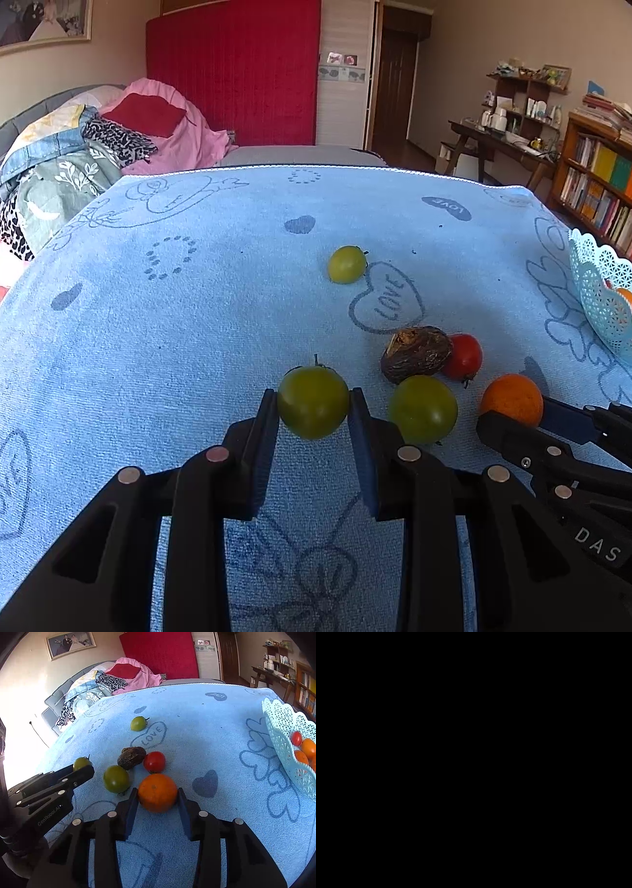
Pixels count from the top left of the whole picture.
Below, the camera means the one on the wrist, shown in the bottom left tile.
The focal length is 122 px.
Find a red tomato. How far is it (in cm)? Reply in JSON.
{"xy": [154, 762], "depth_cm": 14.3}
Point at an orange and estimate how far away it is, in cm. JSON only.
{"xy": [158, 795], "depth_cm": 10.2}
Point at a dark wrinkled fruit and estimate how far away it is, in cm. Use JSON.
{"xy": [132, 758], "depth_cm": 14.5}
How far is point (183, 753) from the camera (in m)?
0.167
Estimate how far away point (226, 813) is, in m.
0.101
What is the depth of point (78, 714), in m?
0.822
